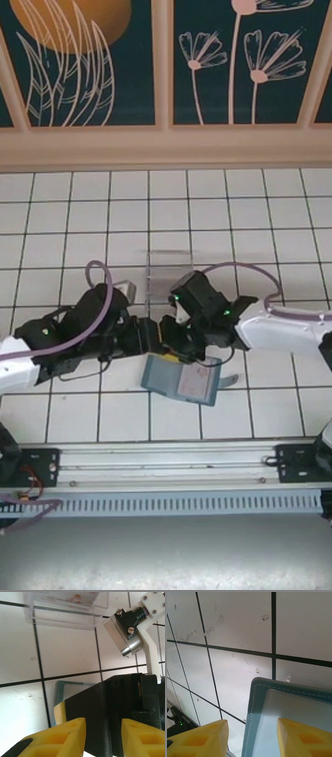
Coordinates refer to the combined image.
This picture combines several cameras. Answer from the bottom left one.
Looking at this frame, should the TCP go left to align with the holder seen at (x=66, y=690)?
yes
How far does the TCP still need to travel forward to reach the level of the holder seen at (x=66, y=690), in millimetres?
Something like 106 mm.
